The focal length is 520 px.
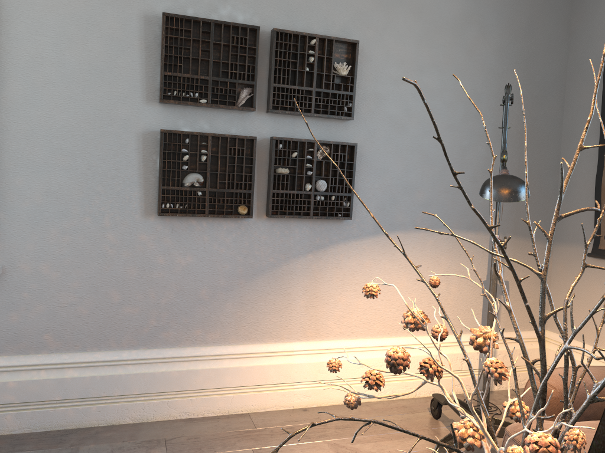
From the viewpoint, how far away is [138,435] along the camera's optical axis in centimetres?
245

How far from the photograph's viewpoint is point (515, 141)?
126 inches

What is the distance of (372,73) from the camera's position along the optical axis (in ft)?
9.44

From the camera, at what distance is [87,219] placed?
97.7 inches

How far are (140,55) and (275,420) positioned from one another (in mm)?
1926

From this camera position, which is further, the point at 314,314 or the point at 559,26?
the point at 559,26

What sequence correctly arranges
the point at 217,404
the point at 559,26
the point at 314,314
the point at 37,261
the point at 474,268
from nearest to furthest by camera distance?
the point at 474,268 < the point at 37,261 < the point at 217,404 < the point at 314,314 < the point at 559,26

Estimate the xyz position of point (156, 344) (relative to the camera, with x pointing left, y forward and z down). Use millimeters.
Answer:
(729, 2624, 610)

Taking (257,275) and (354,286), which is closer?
(257,275)

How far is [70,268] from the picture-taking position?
8.11ft

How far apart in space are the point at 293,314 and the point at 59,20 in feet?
6.00

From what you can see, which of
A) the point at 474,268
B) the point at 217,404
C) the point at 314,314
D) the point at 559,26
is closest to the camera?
the point at 474,268

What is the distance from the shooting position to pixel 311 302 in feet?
9.40

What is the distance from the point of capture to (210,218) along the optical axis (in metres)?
2.66

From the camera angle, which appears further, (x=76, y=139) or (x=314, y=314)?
(x=314, y=314)

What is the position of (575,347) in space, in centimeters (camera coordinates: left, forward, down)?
(-30, 59, 14)

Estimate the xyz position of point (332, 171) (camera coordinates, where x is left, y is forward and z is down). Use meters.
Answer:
(-0.16, 2.83, -0.28)

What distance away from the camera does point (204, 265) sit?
2668mm

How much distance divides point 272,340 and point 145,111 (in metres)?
1.34

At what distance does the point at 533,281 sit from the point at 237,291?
6.23 feet

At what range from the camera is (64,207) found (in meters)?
2.45

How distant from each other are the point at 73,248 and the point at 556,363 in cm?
231

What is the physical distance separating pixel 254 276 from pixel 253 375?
52cm
